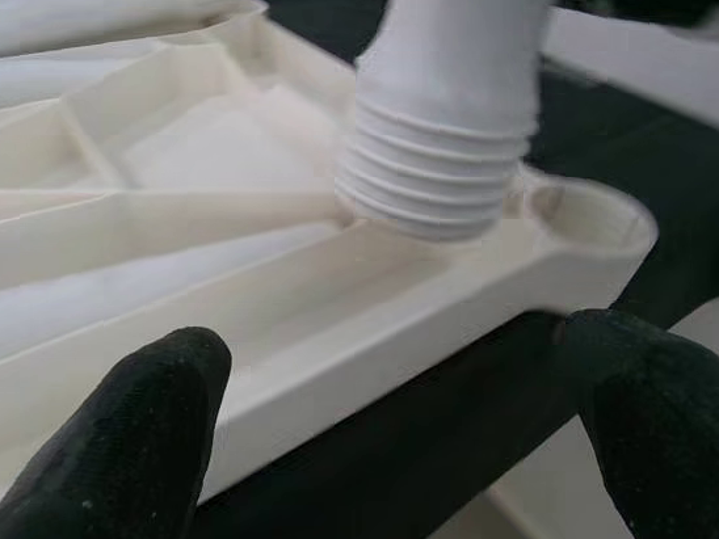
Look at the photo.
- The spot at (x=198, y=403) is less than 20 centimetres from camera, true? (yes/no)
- Yes
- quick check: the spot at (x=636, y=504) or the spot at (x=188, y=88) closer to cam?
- The spot at (x=636, y=504)
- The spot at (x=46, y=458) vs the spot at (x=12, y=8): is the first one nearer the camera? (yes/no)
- Yes
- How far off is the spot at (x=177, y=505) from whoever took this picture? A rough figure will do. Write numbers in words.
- Seven centimetres
